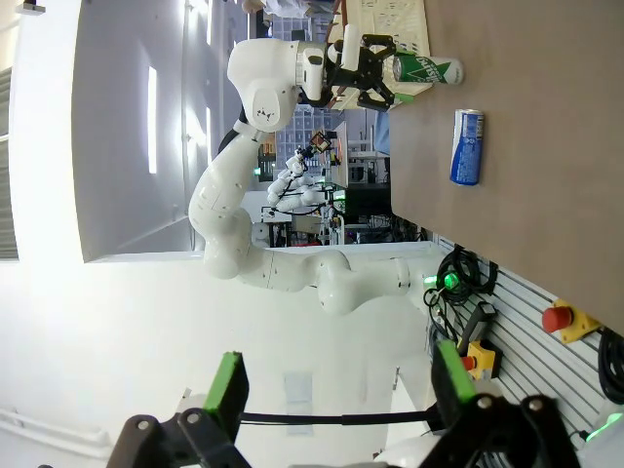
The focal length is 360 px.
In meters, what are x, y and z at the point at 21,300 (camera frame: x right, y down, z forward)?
(-1.974, 0.396, 1.907)

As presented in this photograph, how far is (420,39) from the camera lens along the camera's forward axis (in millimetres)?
720

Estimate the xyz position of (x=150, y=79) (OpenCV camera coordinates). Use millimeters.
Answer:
(-1399, -1510, 2804)

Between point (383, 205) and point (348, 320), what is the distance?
1.303 m

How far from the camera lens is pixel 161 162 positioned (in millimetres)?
3152

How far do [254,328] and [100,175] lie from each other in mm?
1449

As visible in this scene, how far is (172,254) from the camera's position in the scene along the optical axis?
2083 mm

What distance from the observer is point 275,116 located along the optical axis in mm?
575

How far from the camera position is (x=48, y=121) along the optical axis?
5.561 feet

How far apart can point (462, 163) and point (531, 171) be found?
0.431 feet

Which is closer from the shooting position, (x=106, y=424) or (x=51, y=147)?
(x=51, y=147)

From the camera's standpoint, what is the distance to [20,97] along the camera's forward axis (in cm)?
163.4

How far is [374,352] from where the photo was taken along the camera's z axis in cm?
213.8

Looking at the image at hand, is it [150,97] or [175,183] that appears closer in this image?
[150,97]

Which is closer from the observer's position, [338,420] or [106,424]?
[338,420]

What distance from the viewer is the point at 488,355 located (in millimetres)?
708

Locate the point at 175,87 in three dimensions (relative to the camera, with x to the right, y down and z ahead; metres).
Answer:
(-1.400, -1.725, 3.470)

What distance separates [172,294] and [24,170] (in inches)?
50.97

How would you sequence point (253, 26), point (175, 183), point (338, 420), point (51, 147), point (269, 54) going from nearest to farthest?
point (269, 54)
point (338, 420)
point (51, 147)
point (175, 183)
point (253, 26)

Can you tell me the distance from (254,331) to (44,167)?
5.488 ft

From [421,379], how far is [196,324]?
1.393m

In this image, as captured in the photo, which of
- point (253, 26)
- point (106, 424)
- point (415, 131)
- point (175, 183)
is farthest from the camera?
point (253, 26)

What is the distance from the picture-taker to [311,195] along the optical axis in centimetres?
307.4
